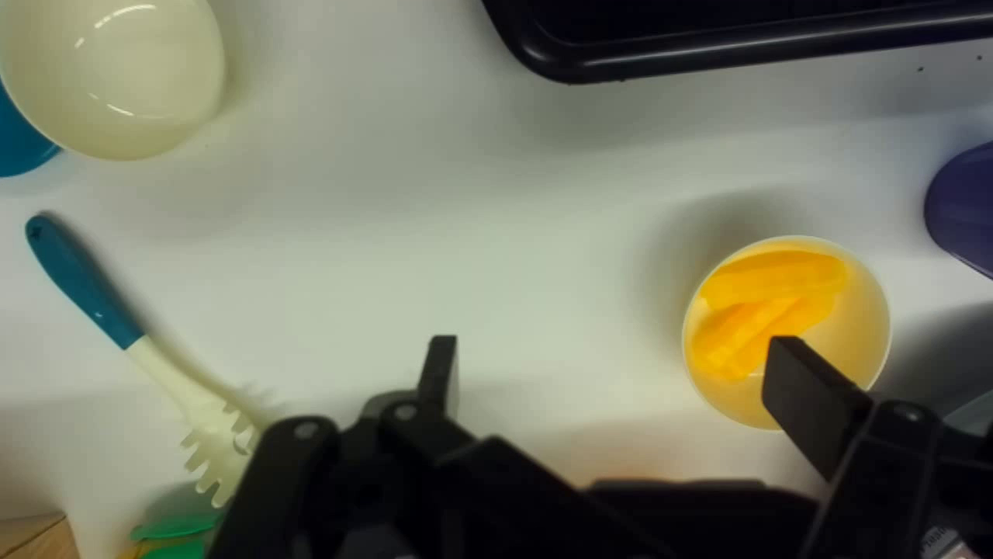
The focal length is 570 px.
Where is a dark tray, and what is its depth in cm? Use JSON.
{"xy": [698, 58], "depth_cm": 21.6}
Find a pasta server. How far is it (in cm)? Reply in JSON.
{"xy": [84, 287], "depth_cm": 26.1}
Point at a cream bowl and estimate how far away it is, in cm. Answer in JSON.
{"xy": [852, 341], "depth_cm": 23.6}
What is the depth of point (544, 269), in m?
0.261
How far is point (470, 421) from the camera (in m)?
0.279
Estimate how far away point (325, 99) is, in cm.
24.9
